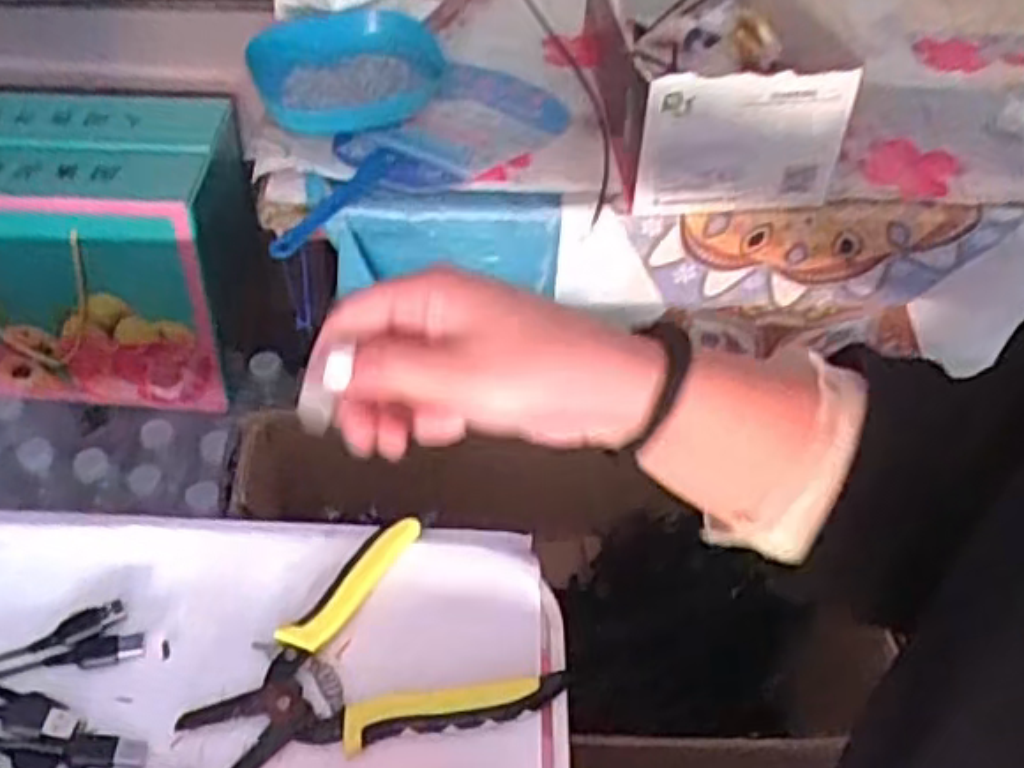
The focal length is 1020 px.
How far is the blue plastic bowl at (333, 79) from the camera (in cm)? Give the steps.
Edges: (253, 84), (445, 59)
Actual size ≈ 14.3 cm
Size in the image = √((445 − 253)² + (84 − 59)²) = 194 px
Distance from the camera = focal length × actual size ÷ size in the image = 1020 × 14.3 ÷ 194 = 75.2 cm
